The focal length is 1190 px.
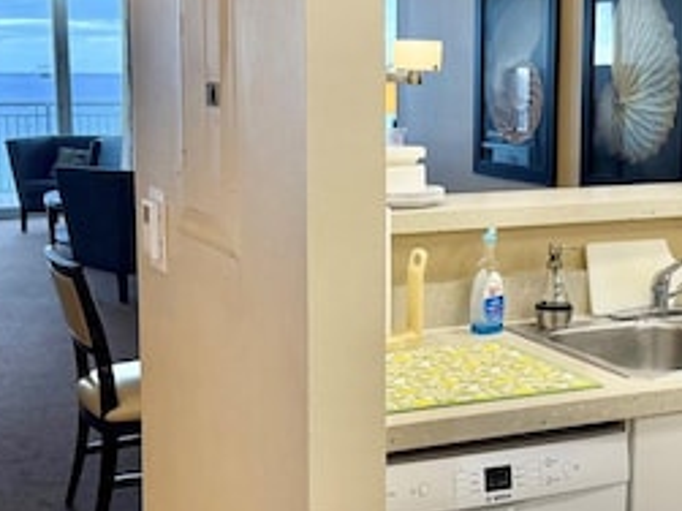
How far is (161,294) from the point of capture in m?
2.43

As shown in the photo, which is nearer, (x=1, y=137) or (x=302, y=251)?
(x=302, y=251)

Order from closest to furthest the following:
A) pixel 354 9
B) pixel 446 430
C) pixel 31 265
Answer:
pixel 354 9, pixel 446 430, pixel 31 265

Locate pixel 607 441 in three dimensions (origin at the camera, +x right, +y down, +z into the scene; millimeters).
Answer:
(500, 349, 2230)

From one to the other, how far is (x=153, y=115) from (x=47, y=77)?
925 centimetres

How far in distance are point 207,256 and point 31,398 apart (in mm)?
3388

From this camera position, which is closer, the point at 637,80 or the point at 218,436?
the point at 218,436

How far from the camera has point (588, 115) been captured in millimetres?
4277

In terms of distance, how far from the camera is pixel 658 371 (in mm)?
2534

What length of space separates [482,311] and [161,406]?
742 millimetres

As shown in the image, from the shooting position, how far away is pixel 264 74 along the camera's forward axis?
1767 millimetres

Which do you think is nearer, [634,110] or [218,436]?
[218,436]

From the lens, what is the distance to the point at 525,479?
2.15 metres

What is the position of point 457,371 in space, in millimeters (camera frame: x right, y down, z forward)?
(232, 228, 2364)

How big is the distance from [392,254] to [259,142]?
3.03 ft

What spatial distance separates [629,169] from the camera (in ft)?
13.3

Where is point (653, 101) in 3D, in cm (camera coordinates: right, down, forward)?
(104, -51, 391)

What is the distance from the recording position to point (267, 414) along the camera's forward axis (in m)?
1.86

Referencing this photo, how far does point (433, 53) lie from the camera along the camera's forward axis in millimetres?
3245

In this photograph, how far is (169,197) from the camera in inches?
91.7

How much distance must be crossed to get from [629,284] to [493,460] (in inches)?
36.5

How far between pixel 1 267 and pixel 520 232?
6.38m

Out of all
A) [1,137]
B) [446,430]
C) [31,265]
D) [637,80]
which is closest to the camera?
[446,430]
